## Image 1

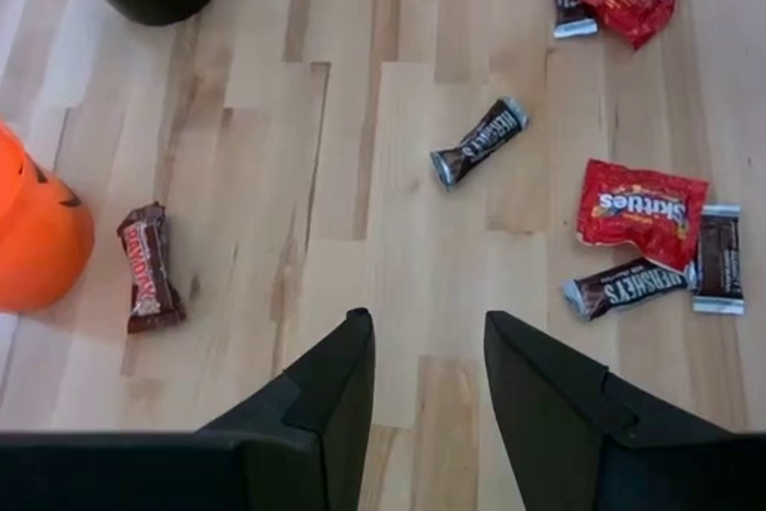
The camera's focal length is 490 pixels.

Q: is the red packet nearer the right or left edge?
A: right
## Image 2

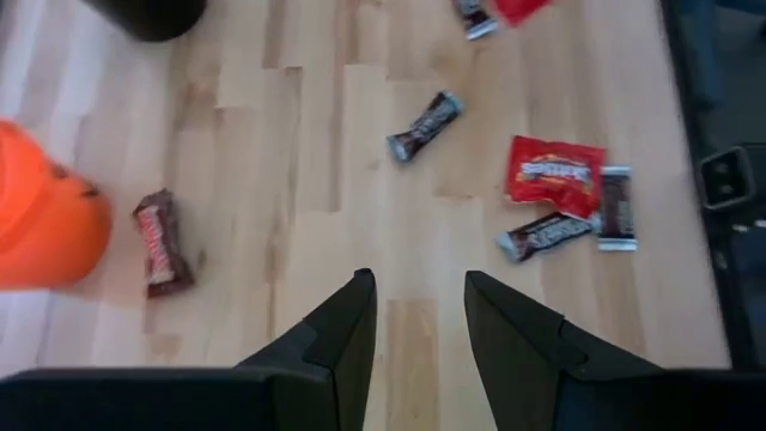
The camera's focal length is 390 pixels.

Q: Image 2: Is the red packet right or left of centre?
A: right
